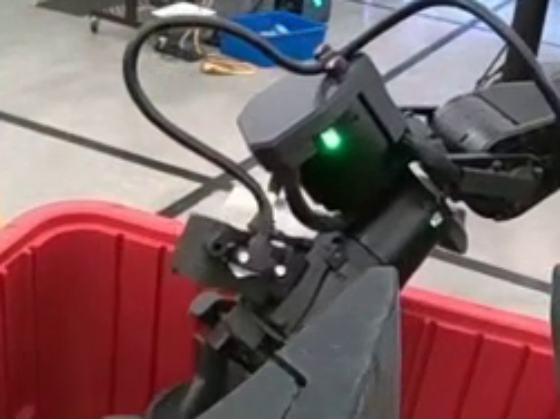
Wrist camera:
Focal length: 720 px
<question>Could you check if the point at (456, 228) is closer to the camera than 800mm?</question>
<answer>Yes</answer>
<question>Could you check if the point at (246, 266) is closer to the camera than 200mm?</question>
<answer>No</answer>
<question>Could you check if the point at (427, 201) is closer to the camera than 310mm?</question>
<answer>No</answer>
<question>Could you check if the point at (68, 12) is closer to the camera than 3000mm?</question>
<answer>No</answer>
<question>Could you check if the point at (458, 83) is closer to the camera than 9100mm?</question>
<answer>Yes</answer>
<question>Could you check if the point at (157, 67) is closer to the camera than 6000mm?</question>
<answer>Yes</answer>
